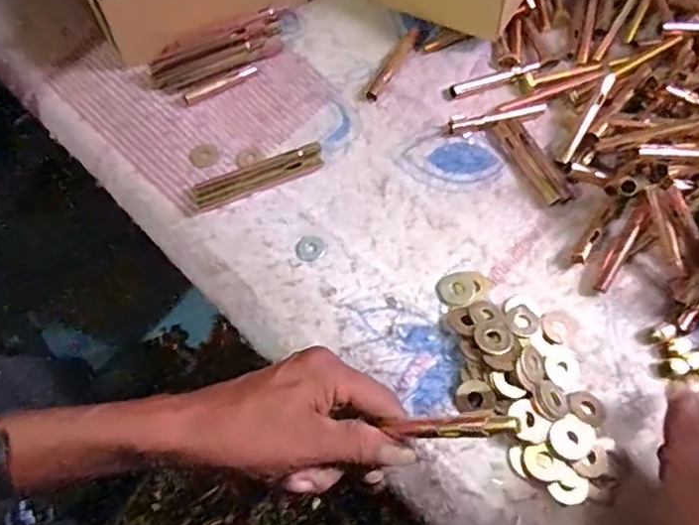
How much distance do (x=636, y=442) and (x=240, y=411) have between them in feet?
0.838

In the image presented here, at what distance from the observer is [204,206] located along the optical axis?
0.443m

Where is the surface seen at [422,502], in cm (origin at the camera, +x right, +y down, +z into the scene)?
(4.6, 15.0, 36.7)

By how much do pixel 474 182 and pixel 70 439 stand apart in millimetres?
332

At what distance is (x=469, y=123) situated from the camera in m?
0.481

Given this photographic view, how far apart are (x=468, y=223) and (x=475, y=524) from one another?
209 millimetres

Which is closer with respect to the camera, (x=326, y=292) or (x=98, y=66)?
(x=326, y=292)

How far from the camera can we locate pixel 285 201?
449 millimetres

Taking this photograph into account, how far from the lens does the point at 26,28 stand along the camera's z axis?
50.8 centimetres

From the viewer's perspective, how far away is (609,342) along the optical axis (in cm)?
41.0

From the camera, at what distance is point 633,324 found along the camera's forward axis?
1.369ft

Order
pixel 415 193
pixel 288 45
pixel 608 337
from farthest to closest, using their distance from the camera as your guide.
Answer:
pixel 288 45, pixel 415 193, pixel 608 337

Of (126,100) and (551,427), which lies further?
(126,100)

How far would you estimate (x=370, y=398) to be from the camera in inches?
13.24

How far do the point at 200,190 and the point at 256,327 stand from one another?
11.9 centimetres

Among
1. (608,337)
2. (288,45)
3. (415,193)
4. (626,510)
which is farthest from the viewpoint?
(288,45)

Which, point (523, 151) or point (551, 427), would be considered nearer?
point (551, 427)

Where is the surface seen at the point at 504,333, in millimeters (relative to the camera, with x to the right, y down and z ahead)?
(105, 48, 398)

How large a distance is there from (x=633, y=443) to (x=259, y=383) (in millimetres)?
245

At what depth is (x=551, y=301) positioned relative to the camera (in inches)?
16.58

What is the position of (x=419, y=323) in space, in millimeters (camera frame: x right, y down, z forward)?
(49, 42, 411)

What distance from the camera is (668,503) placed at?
30.2 centimetres

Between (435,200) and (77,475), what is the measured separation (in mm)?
304
